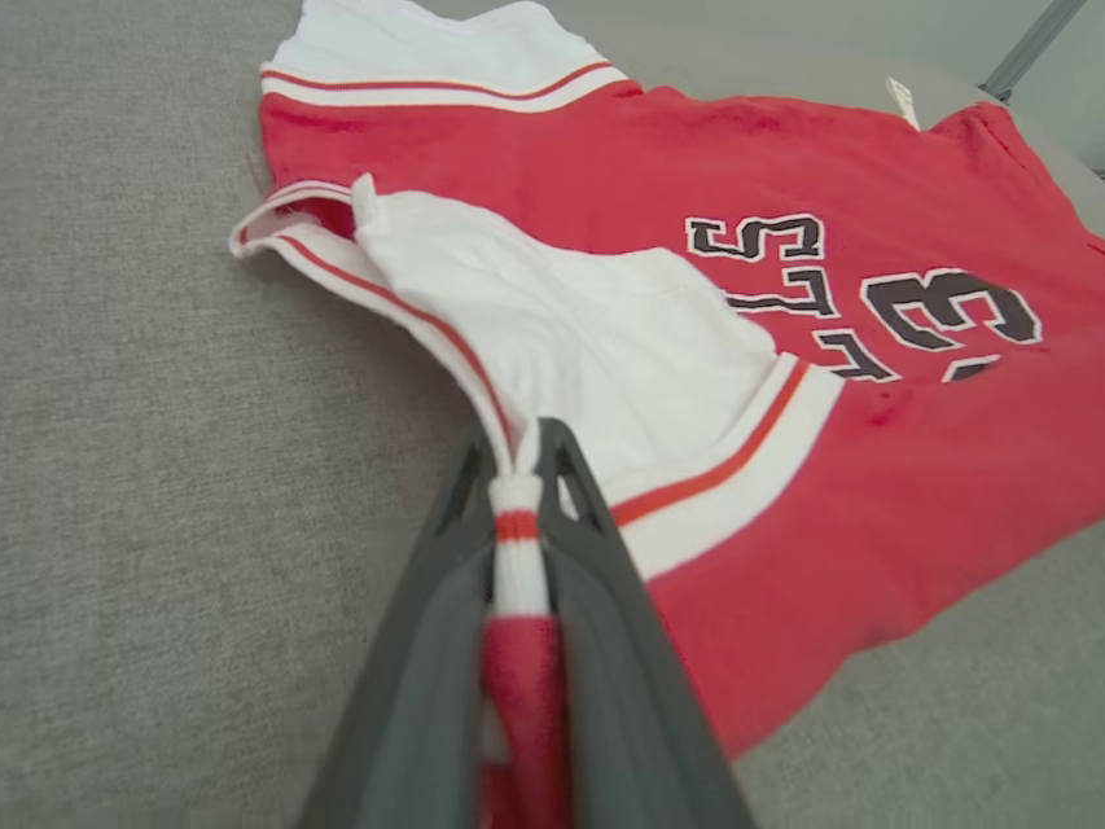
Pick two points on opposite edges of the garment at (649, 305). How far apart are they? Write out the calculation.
Physical span ~ 29.3 cm
Endpoints: (261, 82), (1056, 539)
Span in the image = sqrt((1056 - 261)**2 + (539 - 82)**2) = 917 px
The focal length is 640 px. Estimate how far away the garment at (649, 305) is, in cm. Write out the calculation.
Depth = focal length * physical span / span in the image = 640 * 29.3 / 917 = 20.4 cm
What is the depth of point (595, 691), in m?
0.062
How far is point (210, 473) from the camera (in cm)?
14.0
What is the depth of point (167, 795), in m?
0.109
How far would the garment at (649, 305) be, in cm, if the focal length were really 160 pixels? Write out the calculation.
Depth = focal length * physical span / span in the image = 160 * 29.3 / 917 = 5.1 cm
